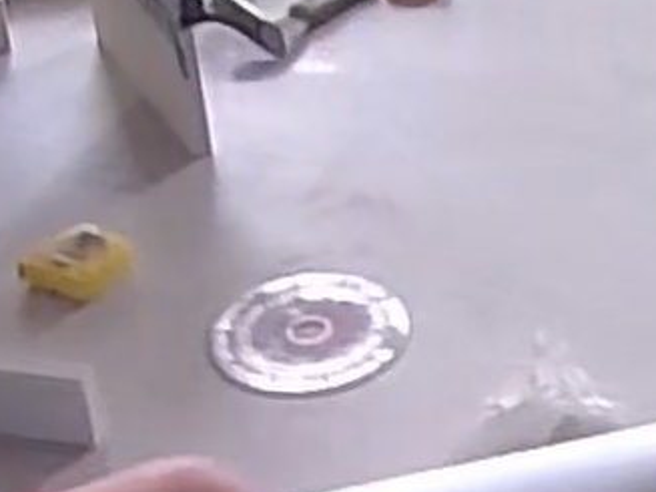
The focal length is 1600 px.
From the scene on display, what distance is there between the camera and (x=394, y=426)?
0.97 m

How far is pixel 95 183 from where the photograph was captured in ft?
4.11

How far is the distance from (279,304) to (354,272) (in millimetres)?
69

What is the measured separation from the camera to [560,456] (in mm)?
810

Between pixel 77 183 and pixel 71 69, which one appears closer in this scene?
pixel 77 183

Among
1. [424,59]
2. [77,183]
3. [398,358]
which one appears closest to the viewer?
[398,358]

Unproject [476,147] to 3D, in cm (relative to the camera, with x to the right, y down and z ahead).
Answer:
(11.5, -7.6, 124.1)

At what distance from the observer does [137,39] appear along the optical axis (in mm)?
1685

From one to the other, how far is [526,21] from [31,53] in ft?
1.49

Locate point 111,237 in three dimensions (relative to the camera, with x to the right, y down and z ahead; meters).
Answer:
(-0.153, -0.006, 1.170)

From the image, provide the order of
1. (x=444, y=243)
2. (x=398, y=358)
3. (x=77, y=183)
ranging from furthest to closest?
(x=77, y=183) → (x=444, y=243) → (x=398, y=358)

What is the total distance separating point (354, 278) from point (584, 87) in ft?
1.09

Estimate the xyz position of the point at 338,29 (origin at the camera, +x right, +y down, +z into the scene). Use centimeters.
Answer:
(0.9, -19.6, 144.7)

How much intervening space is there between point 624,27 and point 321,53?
0.897 ft

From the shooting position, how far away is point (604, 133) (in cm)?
125.2

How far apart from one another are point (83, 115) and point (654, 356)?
1.908ft

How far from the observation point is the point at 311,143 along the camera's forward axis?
128.2 cm

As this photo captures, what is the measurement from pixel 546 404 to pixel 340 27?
609 millimetres

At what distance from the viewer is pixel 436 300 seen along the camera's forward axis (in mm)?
1078

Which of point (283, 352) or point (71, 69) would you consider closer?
point (283, 352)

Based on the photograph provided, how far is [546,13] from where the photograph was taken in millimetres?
1463

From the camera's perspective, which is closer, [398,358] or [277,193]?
[398,358]

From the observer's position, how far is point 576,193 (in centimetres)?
116.6
